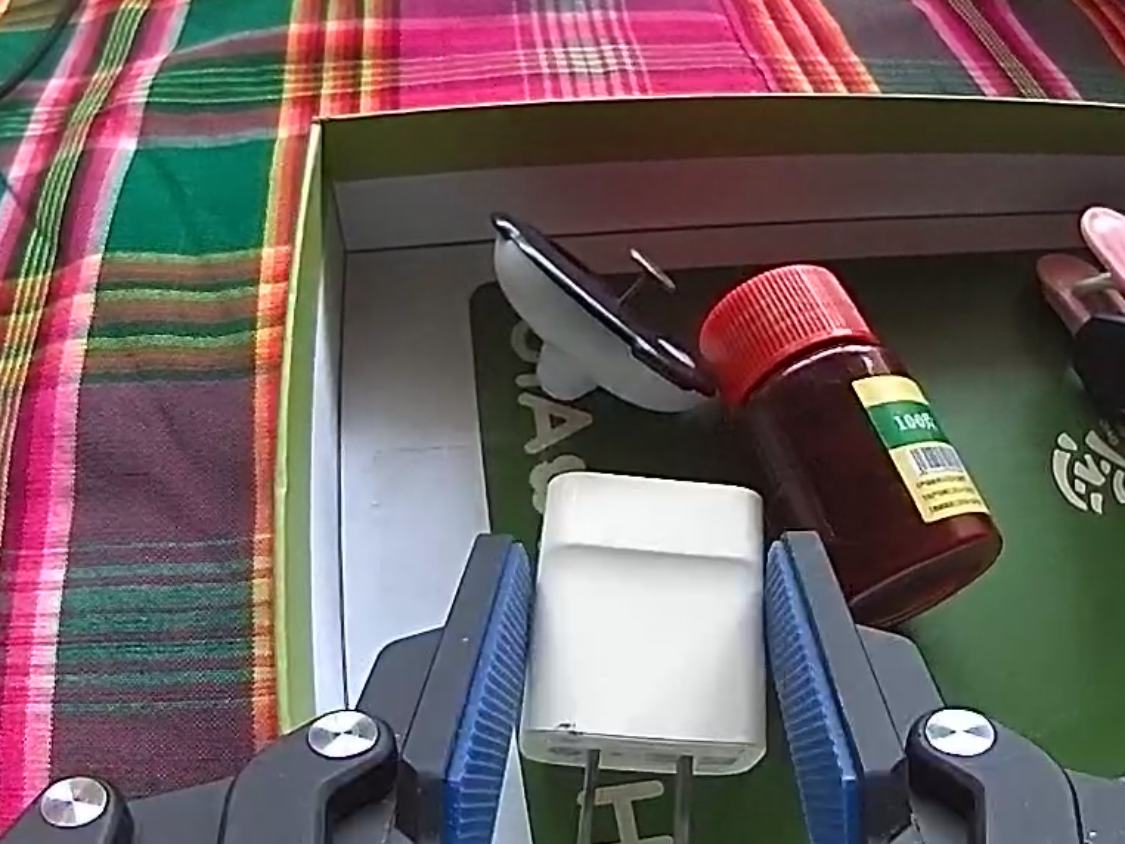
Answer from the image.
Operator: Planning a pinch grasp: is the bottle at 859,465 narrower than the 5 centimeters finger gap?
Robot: Yep
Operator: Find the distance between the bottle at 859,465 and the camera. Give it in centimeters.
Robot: 12.7 centimeters
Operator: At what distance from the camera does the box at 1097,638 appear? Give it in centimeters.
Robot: 14.2 centimeters
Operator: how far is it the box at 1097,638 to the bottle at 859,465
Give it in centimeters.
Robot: 6.5 centimeters
